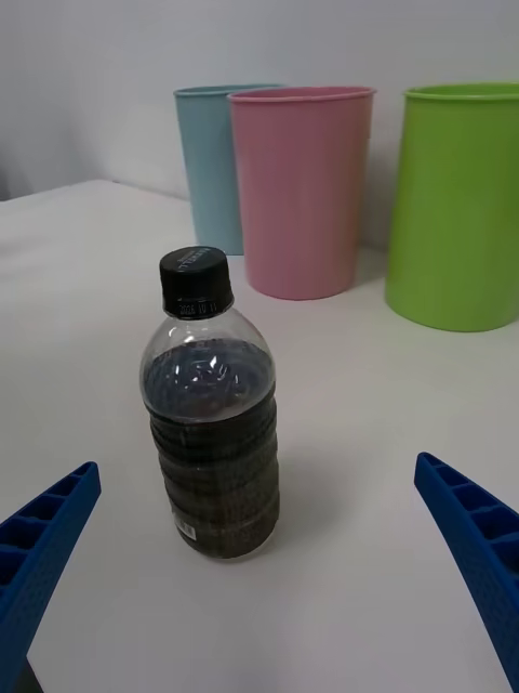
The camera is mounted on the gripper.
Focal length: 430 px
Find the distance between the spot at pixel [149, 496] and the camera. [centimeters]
The spot at pixel [149, 496] sits about 30.1 cm away.
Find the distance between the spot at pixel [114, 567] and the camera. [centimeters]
The spot at pixel [114, 567] sits about 25.8 cm away.
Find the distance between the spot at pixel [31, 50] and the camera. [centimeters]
The spot at pixel [31, 50] sits about 109.1 cm away.
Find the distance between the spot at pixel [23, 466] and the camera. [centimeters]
The spot at pixel [23, 466] sits about 32.9 cm away.
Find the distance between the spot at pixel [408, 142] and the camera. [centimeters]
The spot at pixel [408, 142] sits about 41.0 cm away.
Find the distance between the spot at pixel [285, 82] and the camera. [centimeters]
The spot at pixel [285, 82] sits about 63.9 cm away.
